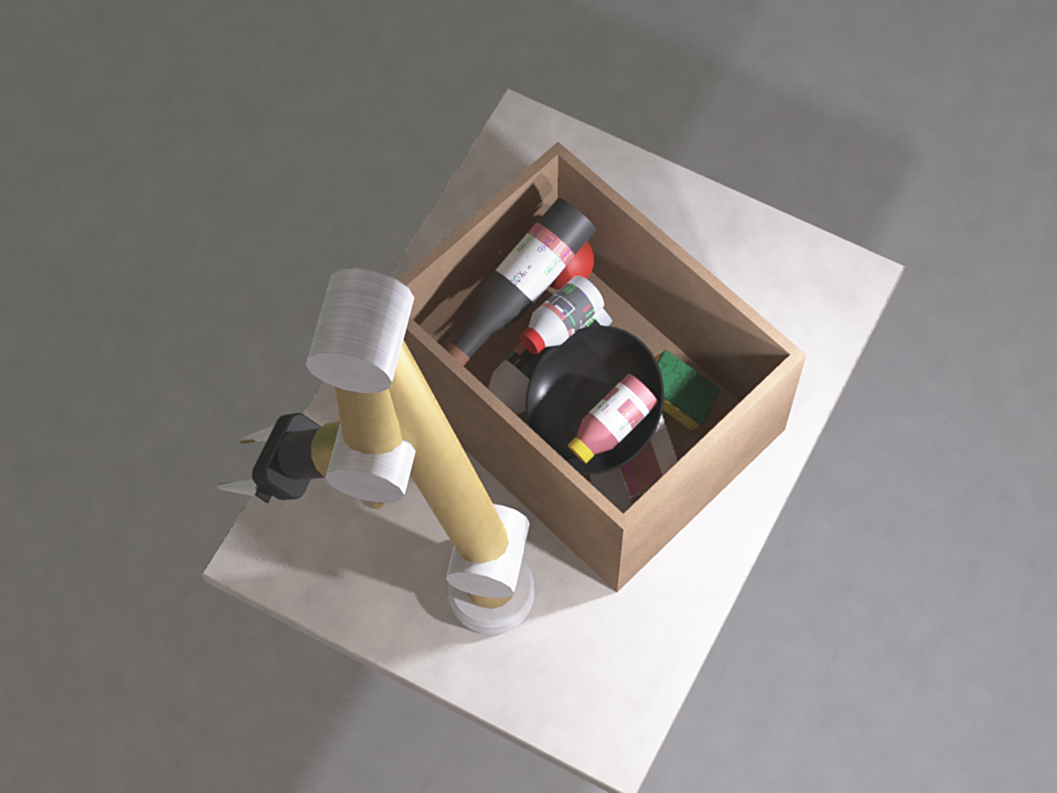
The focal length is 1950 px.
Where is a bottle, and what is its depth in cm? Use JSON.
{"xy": [523, 276], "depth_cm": 228.7}
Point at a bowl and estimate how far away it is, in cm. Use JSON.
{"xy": [584, 385], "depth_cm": 233.5}
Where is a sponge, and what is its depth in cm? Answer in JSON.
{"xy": [685, 391], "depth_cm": 238.5}
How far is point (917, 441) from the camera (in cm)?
334.1
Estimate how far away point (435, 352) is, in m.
2.229
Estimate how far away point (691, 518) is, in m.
2.370
